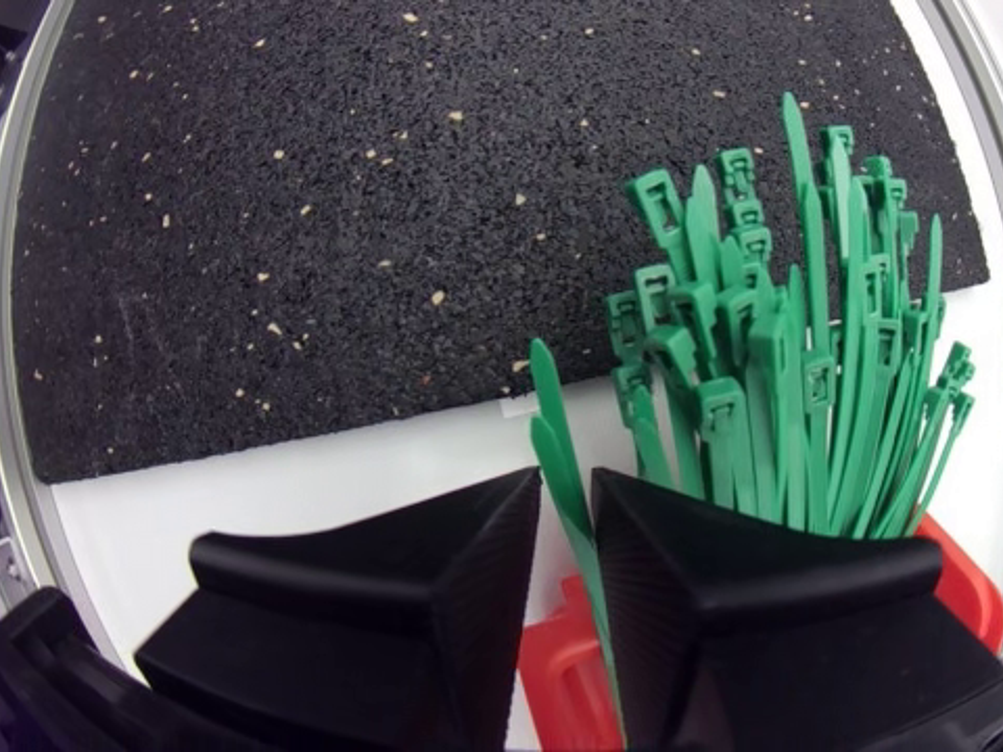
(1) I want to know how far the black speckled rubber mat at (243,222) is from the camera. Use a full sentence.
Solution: The black speckled rubber mat at (243,222) sits 148 mm from the camera.
